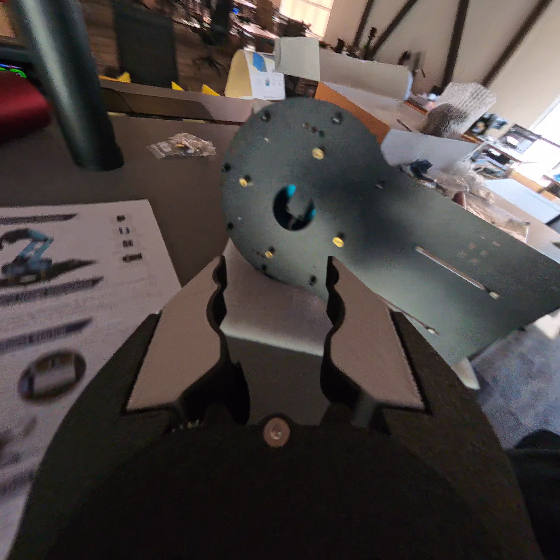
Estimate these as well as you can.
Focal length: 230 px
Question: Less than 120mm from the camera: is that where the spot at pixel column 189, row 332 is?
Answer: yes

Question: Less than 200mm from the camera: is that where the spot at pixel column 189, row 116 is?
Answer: no

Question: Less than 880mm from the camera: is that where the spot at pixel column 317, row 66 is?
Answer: yes

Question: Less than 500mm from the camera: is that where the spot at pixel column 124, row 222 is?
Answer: yes

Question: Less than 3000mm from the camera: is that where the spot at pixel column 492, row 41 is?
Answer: no

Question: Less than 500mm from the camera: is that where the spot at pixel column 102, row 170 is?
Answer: yes

